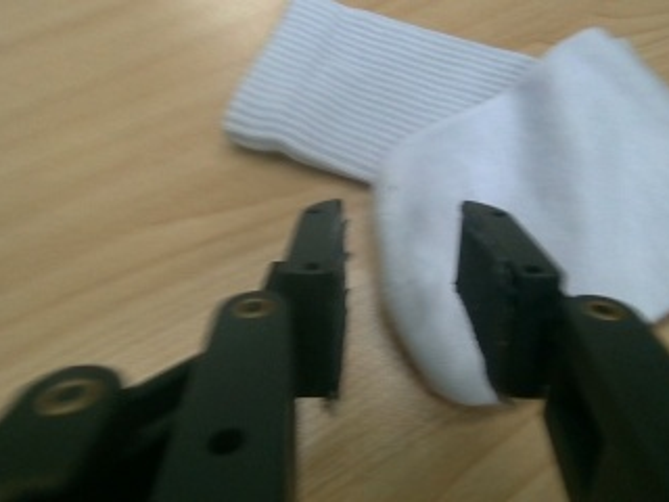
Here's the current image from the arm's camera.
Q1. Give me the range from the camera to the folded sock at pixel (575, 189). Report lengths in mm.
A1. The depth is 133 mm.

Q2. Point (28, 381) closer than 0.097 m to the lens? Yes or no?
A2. no

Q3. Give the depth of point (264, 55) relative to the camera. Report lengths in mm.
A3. Close to 170 mm.

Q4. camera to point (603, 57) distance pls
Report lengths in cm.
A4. Somewhere near 15.5 cm.

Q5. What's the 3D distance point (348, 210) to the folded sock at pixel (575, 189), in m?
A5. About 0.071 m apart.

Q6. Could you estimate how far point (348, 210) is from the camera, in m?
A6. Maybe 0.145 m.

